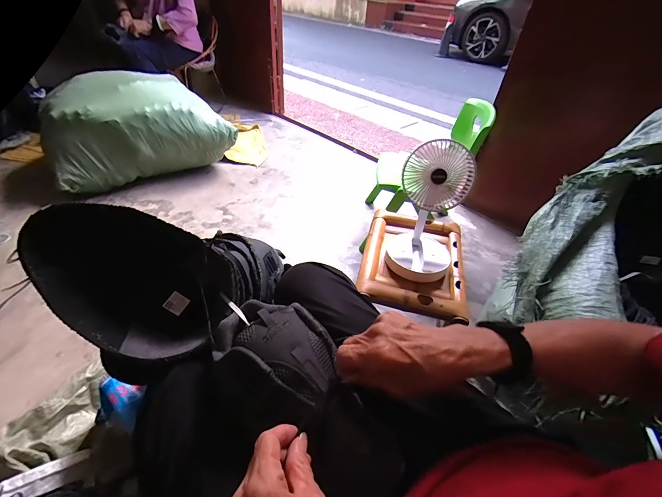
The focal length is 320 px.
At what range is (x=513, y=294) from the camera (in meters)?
0.645

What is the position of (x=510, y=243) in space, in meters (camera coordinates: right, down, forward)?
(0.800, -0.023, 1.412)

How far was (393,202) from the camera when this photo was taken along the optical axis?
1.199 metres

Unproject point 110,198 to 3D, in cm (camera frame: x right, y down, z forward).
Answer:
(-97.0, -22.1, 139.6)

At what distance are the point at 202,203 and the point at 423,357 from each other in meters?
1.362

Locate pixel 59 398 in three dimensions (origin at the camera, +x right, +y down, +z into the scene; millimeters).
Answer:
(-574, 318, 672)

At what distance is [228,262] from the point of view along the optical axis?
17.24 inches

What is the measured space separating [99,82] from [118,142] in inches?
10.04

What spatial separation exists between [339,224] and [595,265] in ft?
3.107

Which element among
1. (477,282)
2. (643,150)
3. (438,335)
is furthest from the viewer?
(477,282)

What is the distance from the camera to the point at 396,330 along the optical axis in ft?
0.995

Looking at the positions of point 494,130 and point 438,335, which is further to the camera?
point 494,130

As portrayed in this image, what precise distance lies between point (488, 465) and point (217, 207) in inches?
54.33

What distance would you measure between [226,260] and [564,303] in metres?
0.561

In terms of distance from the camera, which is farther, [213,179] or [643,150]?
[213,179]

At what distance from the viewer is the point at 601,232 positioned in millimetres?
618

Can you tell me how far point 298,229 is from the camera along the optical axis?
128.5cm

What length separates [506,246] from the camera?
1.388m

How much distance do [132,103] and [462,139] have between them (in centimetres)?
145.1

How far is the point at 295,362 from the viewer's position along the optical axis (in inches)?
12.93

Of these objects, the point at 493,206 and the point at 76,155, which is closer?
the point at 76,155

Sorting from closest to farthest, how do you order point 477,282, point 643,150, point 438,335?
point 438,335
point 643,150
point 477,282

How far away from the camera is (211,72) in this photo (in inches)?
93.77
